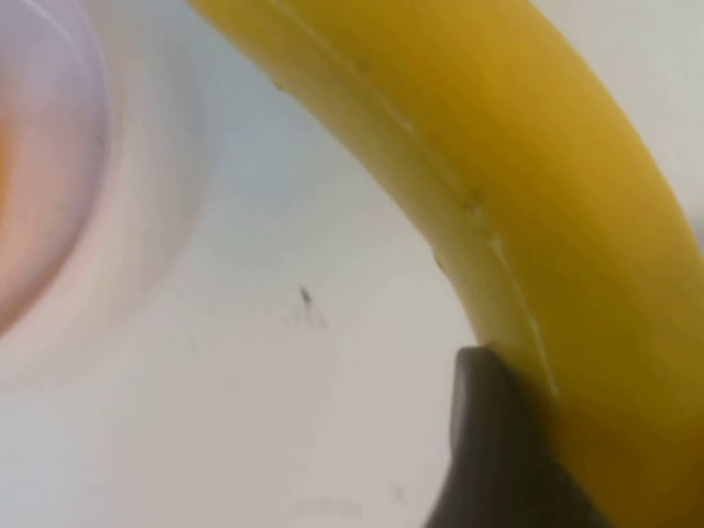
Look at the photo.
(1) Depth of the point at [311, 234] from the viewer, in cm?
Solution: roughly 26.7 centimetres
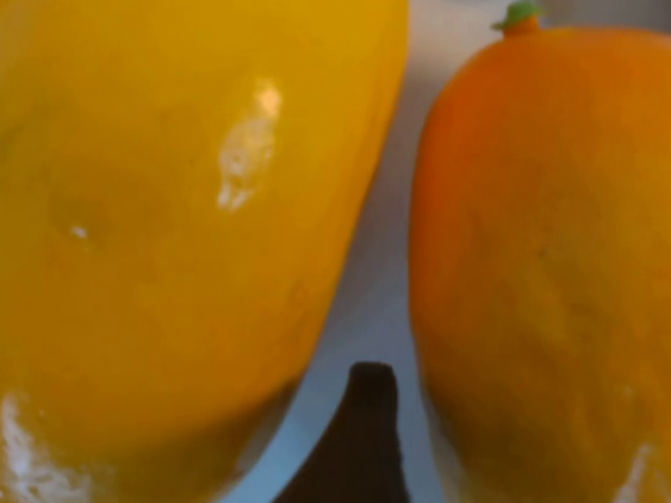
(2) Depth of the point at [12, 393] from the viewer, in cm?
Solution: roughly 8.6 centimetres
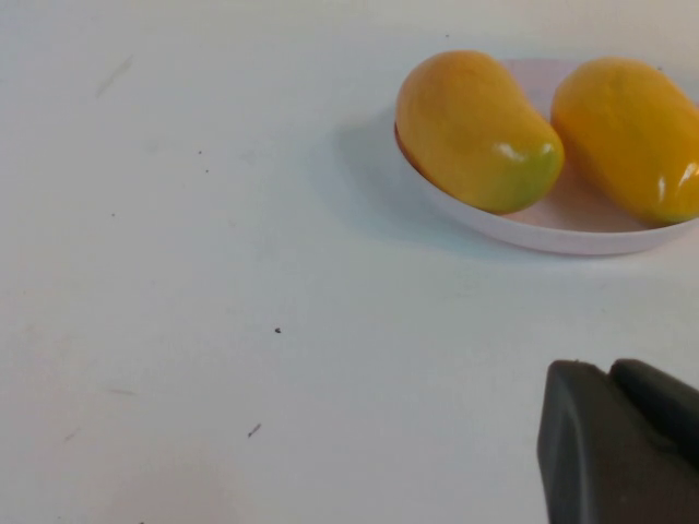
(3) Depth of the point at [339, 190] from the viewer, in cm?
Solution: roughly 36.2 centimetres
